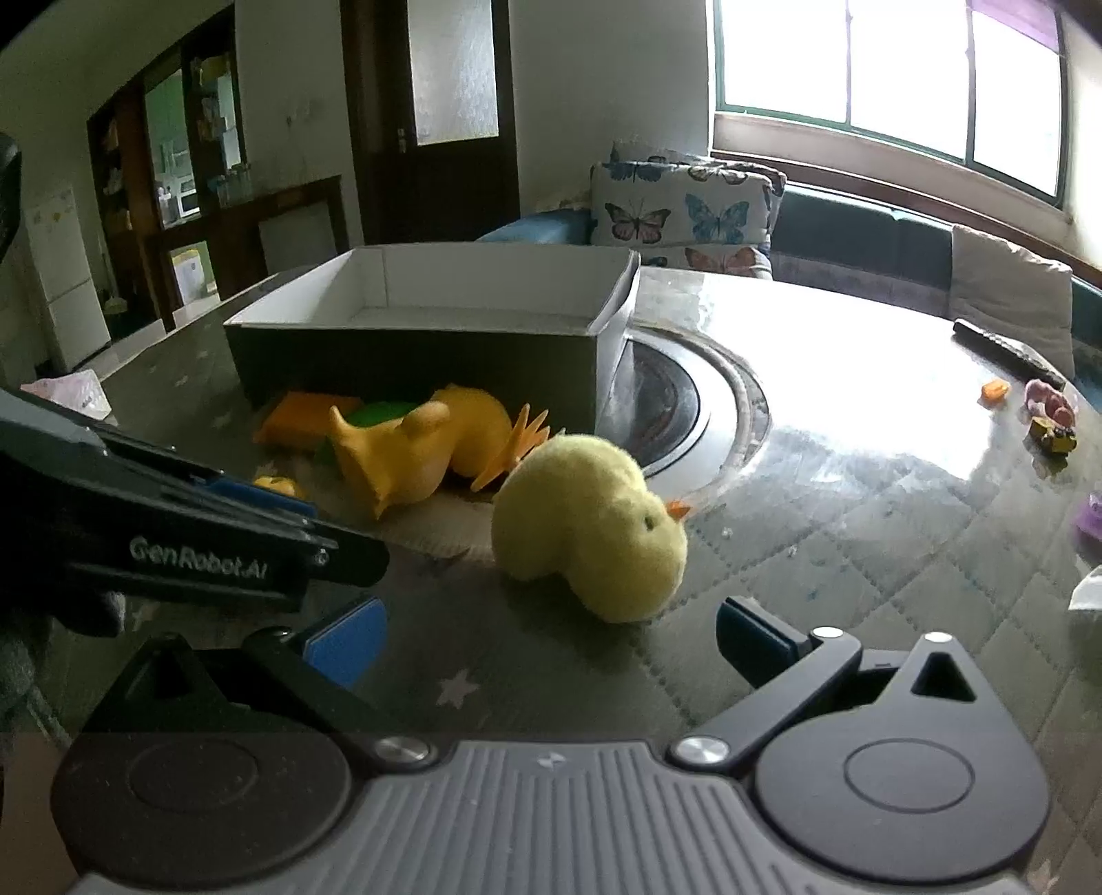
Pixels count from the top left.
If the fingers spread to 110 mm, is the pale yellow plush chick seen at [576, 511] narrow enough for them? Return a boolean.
true

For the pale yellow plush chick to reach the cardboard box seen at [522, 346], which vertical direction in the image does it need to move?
up

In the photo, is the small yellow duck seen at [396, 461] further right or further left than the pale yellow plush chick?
left

